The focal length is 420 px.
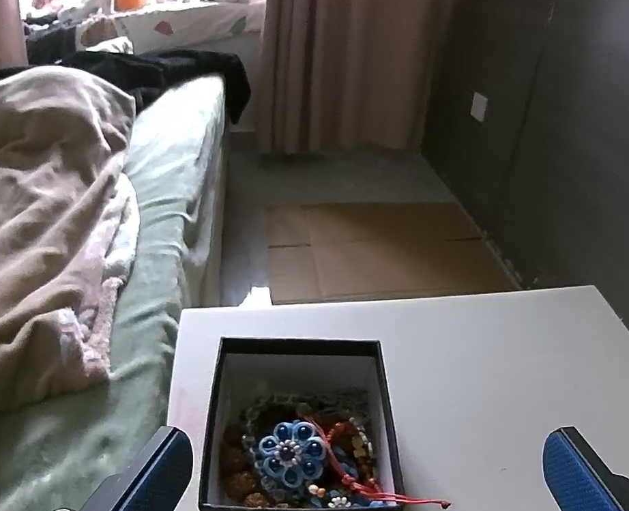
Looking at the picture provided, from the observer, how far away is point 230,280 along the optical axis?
109.2 centimetres

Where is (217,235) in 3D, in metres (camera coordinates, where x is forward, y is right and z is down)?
(0.900, -0.210, -0.047)

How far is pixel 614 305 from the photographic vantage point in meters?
0.724

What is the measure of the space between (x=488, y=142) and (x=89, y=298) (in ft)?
4.058

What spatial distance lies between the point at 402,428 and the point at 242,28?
1566 millimetres

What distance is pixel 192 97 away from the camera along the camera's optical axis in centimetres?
94.1

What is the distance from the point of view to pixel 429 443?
0.264 m

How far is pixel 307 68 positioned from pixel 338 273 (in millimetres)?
821

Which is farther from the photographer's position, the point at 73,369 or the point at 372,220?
the point at 372,220

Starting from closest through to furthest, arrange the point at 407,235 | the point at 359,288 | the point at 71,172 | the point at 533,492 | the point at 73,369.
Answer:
the point at 533,492 < the point at 73,369 < the point at 71,172 < the point at 359,288 < the point at 407,235

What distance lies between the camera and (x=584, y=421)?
268 mm

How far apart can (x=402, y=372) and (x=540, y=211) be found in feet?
2.884

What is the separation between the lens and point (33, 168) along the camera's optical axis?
1.449 ft

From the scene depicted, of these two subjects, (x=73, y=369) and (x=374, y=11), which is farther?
(x=374, y=11)

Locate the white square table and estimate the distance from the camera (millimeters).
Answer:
(499,393), 297 millimeters

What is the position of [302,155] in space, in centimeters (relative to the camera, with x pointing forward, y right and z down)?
(172.2, -5.5, -41.8)

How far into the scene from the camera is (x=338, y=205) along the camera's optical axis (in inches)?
55.20

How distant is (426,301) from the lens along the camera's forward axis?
382mm
